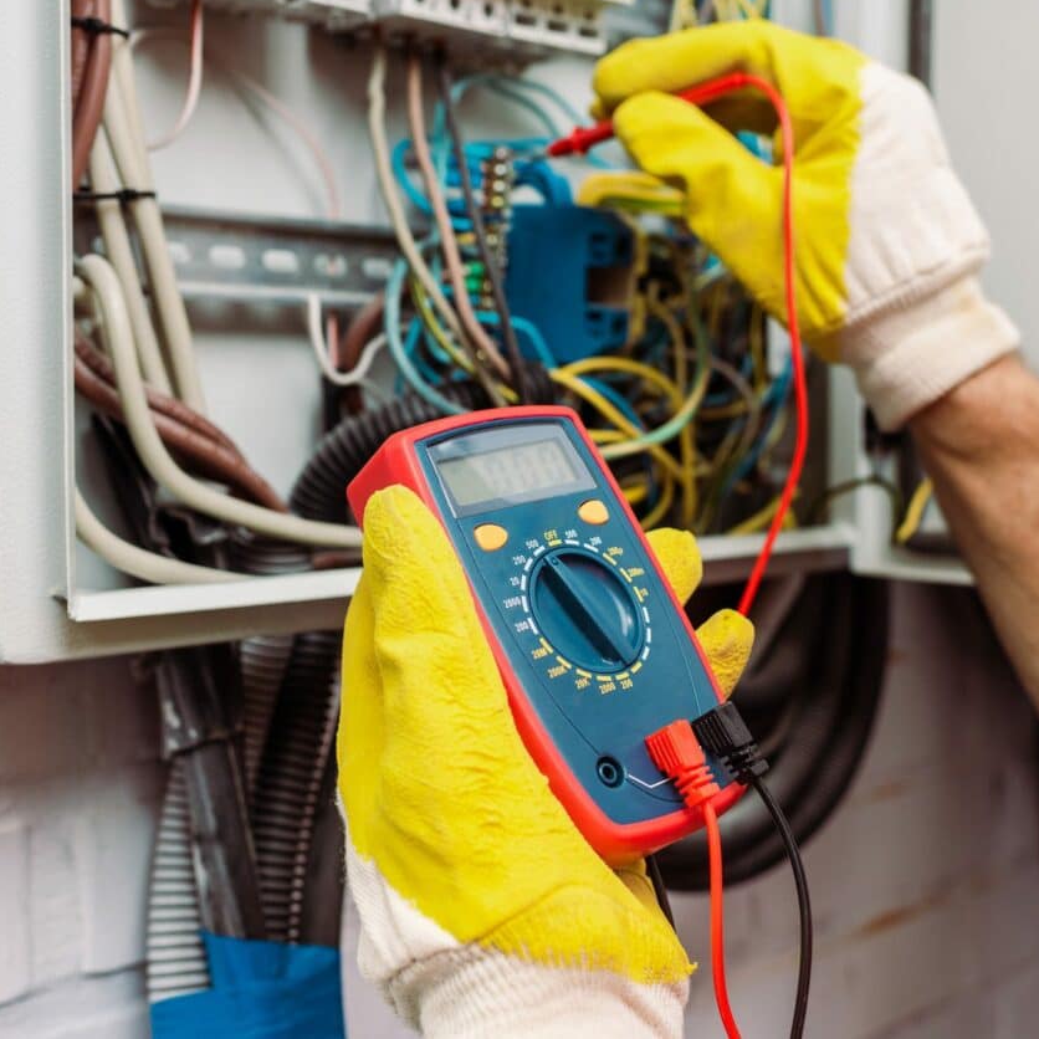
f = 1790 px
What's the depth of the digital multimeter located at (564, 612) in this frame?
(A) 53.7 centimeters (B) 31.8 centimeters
(A)
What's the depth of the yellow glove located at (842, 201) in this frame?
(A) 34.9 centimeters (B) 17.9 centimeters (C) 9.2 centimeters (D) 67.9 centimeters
(D)
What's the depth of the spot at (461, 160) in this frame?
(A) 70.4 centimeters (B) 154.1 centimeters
(A)
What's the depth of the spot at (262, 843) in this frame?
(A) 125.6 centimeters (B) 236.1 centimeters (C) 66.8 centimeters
(C)
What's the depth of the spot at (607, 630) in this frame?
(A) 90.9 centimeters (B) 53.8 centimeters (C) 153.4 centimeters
(B)
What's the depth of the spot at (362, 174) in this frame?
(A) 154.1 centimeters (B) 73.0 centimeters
(B)
